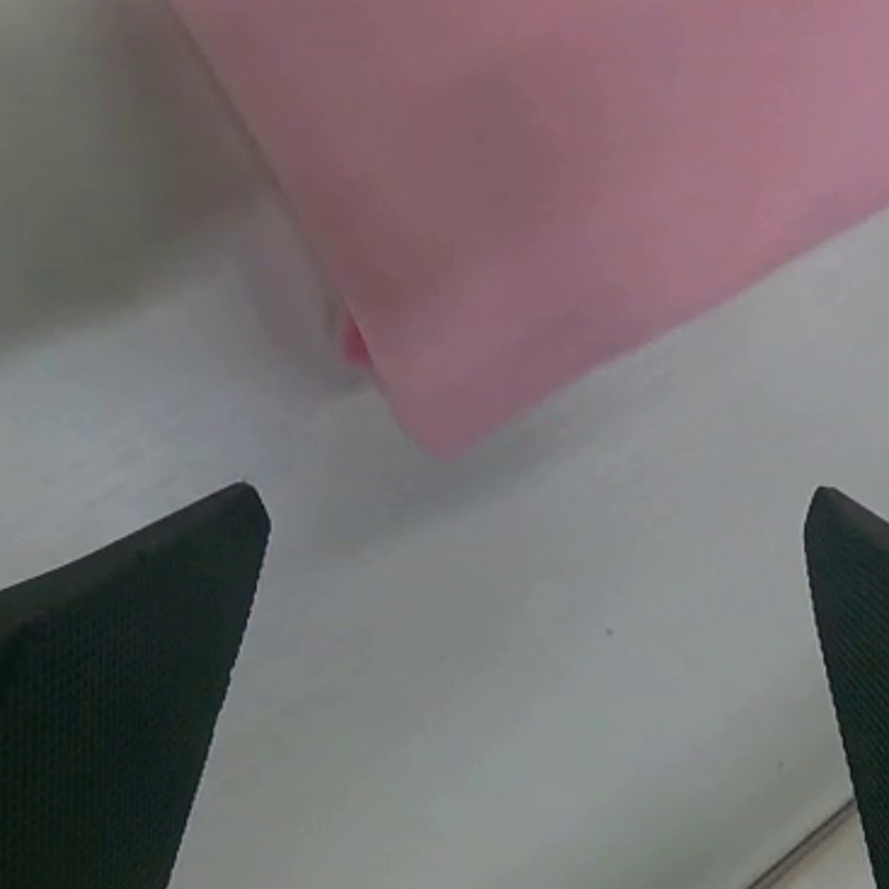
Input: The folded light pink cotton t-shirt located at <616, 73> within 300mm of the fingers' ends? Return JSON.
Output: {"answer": true}
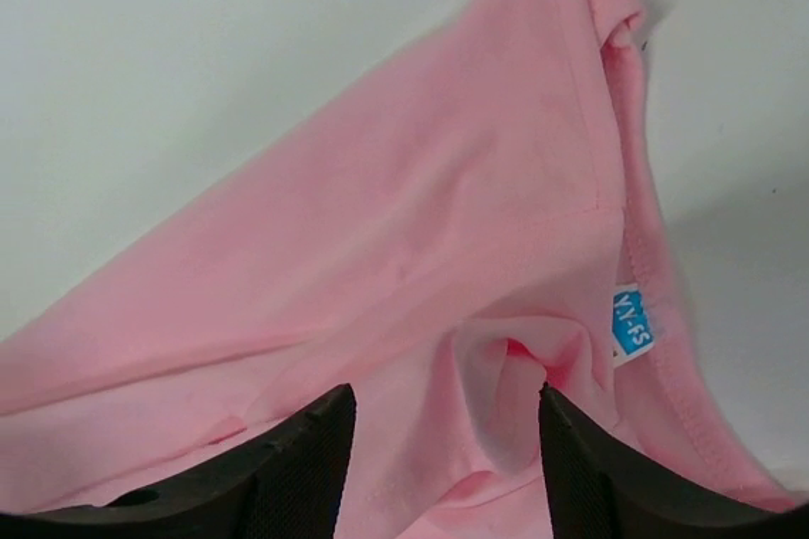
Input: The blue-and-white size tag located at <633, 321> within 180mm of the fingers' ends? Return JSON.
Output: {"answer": true}
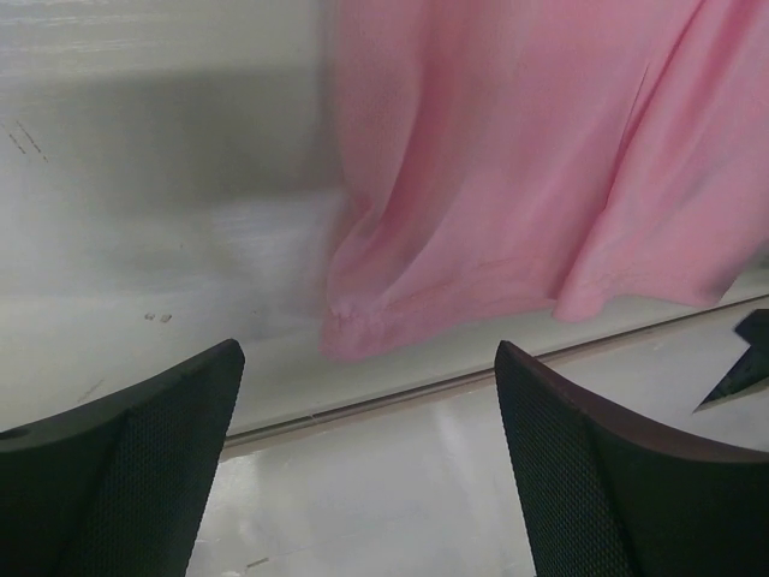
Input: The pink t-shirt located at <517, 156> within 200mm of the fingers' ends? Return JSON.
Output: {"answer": true}
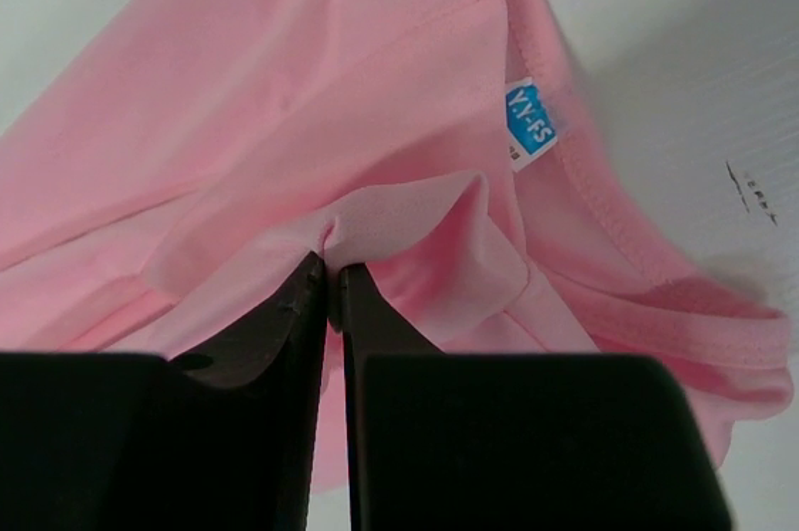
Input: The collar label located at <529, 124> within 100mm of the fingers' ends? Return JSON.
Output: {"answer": true}
